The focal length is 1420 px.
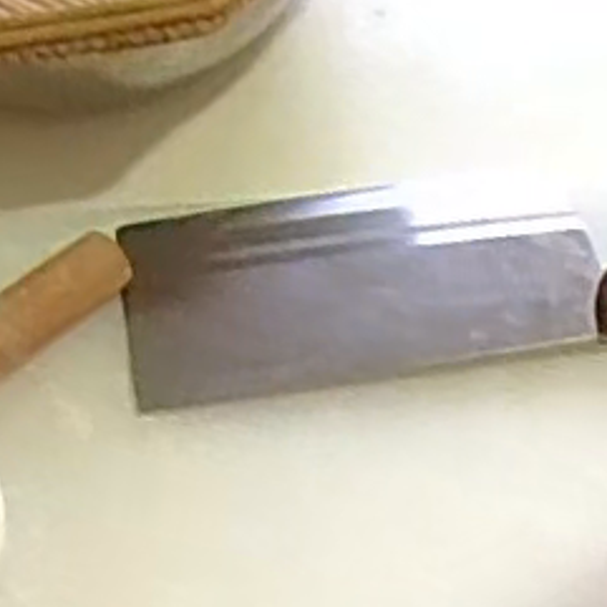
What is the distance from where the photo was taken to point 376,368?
600mm

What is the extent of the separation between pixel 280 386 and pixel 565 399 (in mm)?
116

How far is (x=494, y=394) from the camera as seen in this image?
0.586 m

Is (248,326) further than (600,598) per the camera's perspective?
Yes

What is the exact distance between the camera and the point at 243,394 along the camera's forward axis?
1.944 ft

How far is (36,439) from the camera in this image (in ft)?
1.880

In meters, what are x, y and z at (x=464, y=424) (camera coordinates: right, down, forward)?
(0.065, 0.049, 0.578)

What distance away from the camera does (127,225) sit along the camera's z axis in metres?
0.651

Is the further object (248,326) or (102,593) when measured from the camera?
(248,326)

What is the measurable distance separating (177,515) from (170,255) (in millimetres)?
125

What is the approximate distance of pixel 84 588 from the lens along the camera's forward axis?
53.6cm

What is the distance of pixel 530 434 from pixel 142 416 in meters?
0.157

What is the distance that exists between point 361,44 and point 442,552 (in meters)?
0.341

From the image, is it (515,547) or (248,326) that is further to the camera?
(248,326)

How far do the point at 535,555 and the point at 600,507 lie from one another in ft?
0.113

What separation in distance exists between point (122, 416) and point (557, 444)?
0.577 ft

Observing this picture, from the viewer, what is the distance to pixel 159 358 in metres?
0.600

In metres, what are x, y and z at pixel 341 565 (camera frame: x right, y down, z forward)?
(0.014, 0.100, 0.547)

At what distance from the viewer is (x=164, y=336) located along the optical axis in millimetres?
607

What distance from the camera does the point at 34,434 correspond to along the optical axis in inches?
22.64

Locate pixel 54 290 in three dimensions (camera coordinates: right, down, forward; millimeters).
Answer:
(-104, -5, 587)
